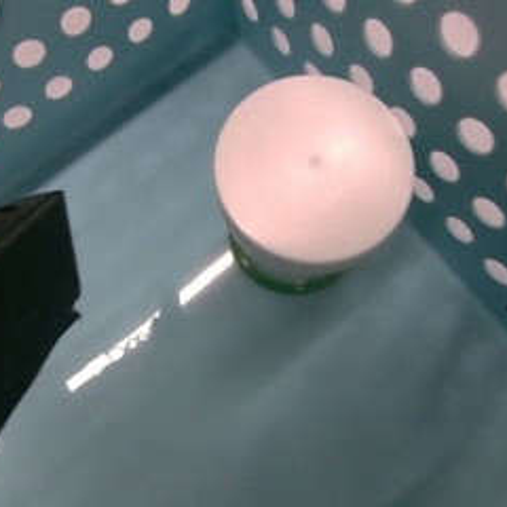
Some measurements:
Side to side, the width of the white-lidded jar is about 3.9cm.
